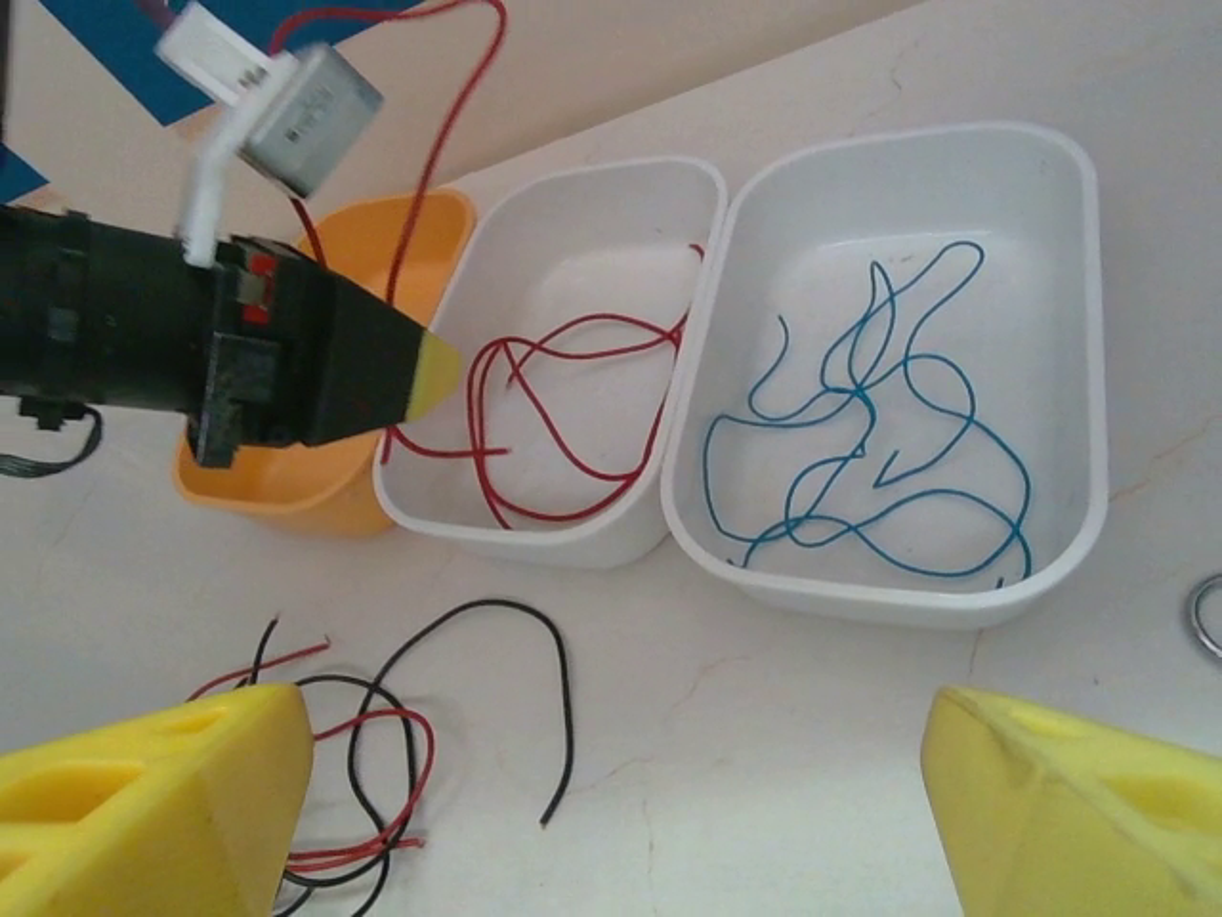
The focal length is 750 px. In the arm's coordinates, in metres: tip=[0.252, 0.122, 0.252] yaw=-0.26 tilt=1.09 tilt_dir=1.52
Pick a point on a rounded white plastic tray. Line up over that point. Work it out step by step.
Rounded white plastic tray: at (888, 199)
Where the gripper would land: (846, 874)
Gap right in the picture: about 0.076 m
Gap up in the picture: about 0.311 m
Picture right, in the arm's axes = (cos(yaw), sin(yaw)) = (cos(-0.26), sin(-0.26)) = (0.966, -0.257)
Picture up, in the arm's axes = (-sin(yaw), cos(yaw)) = (0.257, 0.966)
Move = gap right * picture right + gap up * picture up = 0.076 * (0.966, -0.257) + 0.311 * (0.257, 0.966) = (0.153, 0.281) m
New position = tip + move = (0.252, 0.122) + (0.153, 0.281) = (0.405, 0.403) m
Length of the move = sqrt(0.153^2 + 0.281^2) = 0.320 m
Lined up already (within 0.02 m)? 0.320 >= 0.02, so no
